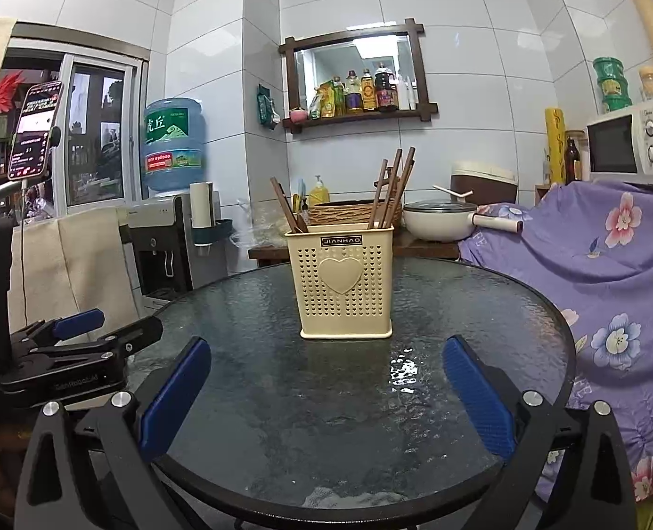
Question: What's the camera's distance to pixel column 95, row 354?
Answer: Approximately 11.1 centimeters.

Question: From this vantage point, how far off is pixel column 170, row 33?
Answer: The depth is 102.4 centimeters.

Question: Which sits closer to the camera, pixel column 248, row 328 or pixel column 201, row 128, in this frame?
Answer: That would be pixel column 248, row 328.

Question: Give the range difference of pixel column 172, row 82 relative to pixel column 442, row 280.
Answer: My estimate is 49.4 centimeters.

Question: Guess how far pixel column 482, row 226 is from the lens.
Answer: About 86.1 centimeters.

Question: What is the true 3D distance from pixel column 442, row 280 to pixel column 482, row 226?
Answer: Best guess: 40.0 centimeters.

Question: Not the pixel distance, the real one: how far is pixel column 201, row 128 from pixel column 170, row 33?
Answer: I'd say 74.4 centimeters.

